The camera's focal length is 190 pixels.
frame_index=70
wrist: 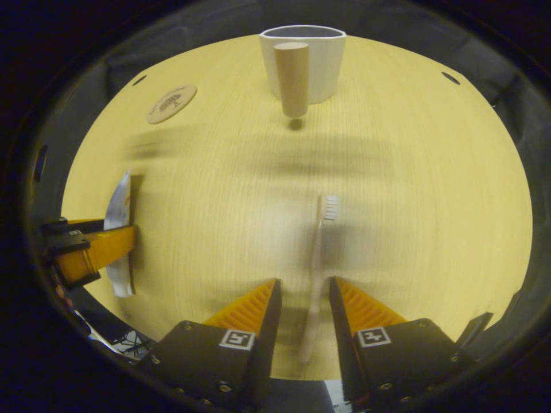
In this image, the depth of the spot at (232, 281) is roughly 6 inches.
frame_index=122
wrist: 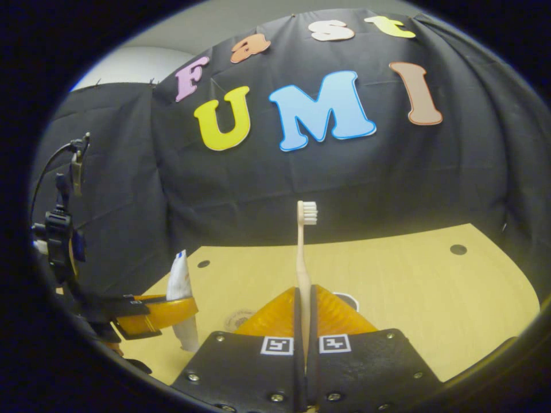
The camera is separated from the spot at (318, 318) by 3 inches.
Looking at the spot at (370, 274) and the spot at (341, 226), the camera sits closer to the spot at (370, 274).
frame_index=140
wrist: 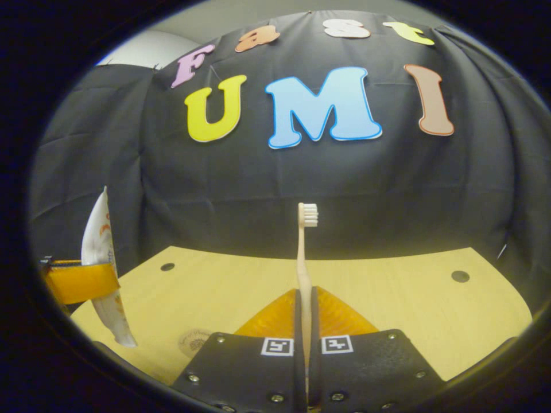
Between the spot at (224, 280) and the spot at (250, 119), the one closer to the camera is the spot at (224, 280).
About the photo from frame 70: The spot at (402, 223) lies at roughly 5 inches from the camera.
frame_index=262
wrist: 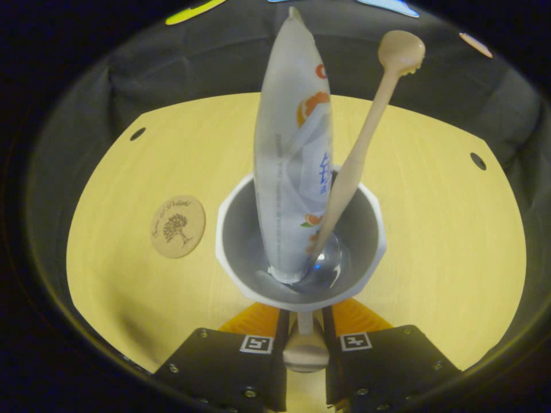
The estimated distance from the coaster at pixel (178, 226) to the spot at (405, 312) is 11 inches.
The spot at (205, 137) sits 12 inches from the camera.
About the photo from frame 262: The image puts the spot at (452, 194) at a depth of 7 inches.
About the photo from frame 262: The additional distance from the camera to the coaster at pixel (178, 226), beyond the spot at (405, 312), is 3 inches.
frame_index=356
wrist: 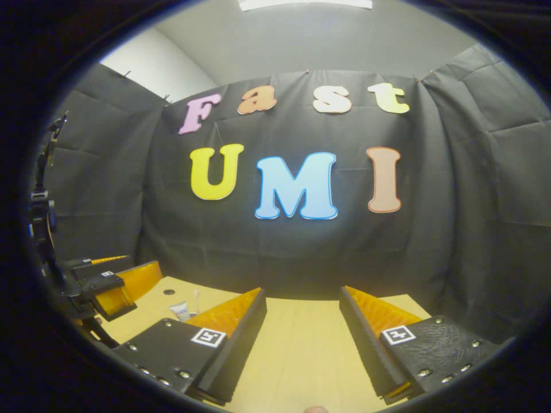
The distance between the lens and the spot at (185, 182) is 41 inches.
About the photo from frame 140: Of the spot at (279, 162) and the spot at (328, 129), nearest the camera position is the spot at (328, 129).
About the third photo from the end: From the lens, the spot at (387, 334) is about 2 inches away.
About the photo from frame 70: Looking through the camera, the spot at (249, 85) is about 8 inches away.
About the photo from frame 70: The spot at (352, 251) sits 5 inches from the camera.
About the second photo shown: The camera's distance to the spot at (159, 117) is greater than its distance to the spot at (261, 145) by 7 inches.
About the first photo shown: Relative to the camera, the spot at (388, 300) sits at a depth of 5 inches.
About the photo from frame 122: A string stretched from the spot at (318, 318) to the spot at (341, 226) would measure 26 inches.
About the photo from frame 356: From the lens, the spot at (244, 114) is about 38 inches away.
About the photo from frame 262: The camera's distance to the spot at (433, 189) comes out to 8 inches.
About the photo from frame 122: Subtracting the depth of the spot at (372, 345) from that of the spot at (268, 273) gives 17 inches.
